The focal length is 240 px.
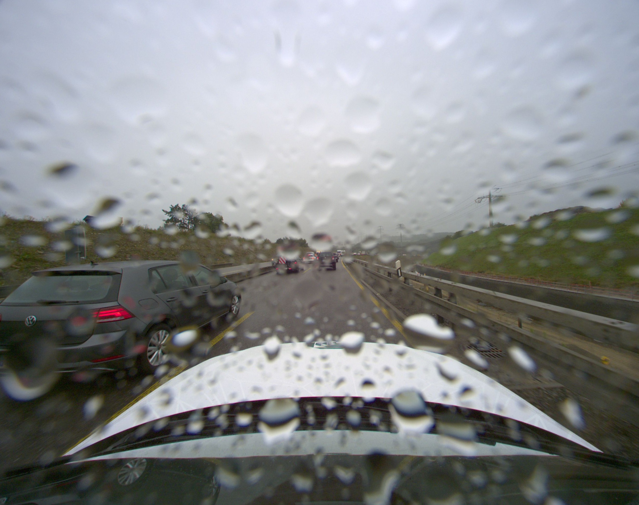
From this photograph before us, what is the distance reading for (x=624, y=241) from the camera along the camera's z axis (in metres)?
46.3

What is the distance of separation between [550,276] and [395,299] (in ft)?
215

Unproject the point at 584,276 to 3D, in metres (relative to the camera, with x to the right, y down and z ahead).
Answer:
(48.82, 4.66, 44.73)

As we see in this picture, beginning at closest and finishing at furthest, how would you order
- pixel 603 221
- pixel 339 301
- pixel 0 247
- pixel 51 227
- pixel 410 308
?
pixel 410 308 < pixel 339 301 < pixel 0 247 < pixel 51 227 < pixel 603 221

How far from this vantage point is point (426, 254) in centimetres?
607

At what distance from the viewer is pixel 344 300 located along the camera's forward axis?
24.7 ft

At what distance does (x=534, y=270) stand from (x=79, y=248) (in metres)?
79.7

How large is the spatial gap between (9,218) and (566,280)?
258ft

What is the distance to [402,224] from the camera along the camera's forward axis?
6665 mm

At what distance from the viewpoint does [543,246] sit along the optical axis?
66676 millimetres

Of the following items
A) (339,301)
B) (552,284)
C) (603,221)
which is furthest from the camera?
(603,221)

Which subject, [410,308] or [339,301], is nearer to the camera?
[410,308]

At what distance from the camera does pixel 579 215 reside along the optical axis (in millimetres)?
72376

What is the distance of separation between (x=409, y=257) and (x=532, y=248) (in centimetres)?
8634

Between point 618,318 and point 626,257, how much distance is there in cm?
1565

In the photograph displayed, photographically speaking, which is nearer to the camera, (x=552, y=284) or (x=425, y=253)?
(x=425, y=253)

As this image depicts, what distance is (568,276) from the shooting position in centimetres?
4778

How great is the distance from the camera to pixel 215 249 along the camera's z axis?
4535cm

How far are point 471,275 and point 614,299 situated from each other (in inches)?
1760

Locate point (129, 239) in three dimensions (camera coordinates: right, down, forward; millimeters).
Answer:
(-23276, -1401, 28531)

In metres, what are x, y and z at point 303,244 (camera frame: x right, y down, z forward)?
(-1.45, -0.44, 17.33)

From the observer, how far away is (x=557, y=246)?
202ft

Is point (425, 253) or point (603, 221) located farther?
point (603, 221)
